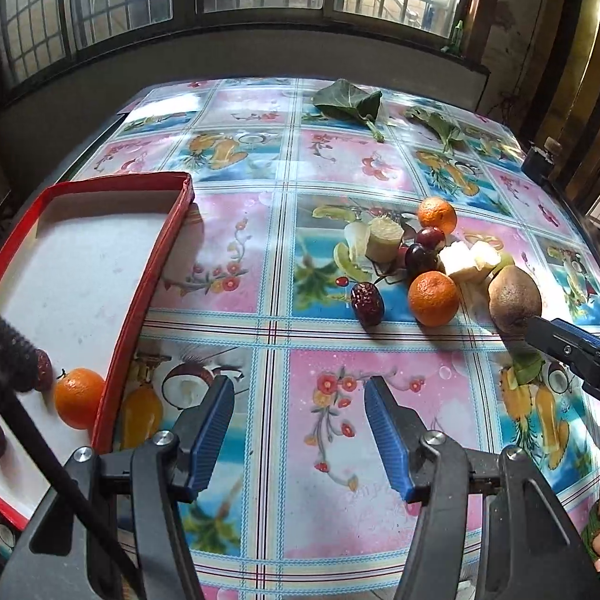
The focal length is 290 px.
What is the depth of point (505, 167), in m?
0.357
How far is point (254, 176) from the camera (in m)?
0.266
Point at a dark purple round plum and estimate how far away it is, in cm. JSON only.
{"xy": [432, 237], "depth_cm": 20.6}
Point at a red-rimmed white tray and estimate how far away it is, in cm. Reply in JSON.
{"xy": [73, 278], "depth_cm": 18.9}
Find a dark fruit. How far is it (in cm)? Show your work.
Location: (366, 299)
Edge pixels: (363, 282), (371, 325)
Span in pixels = √((371 - 363)² + (325 - 282)²) = 44 px
True span ≈ 2.8 cm
Depth = focal length × true span / span in pixels = 290 × 2.8 / 44 = 18.5 cm
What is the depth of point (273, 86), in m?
0.401
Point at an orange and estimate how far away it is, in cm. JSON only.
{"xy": [434, 296], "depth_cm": 16.8}
